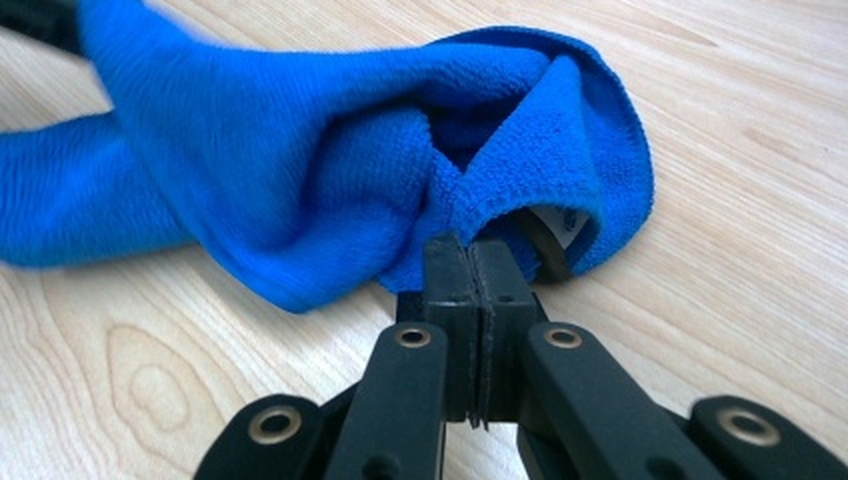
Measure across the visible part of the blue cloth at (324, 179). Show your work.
Physical span ≈ 7.3 cm
Endpoints: (316, 304), (334, 55)
Span in the image = √((334 - 316)² + (304 - 55)²) = 250 px
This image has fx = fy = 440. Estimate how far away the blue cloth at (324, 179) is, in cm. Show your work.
Depth = focal length · physical span / span in the image = 440 · 7.3 / 250 = 12.8 cm
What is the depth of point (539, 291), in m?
0.143
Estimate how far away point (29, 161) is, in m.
0.143
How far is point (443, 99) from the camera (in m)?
0.116
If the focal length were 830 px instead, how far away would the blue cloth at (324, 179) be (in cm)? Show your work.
Depth = focal length · physical span / span in the image = 830 · 7.3 / 250 = 24.2 cm
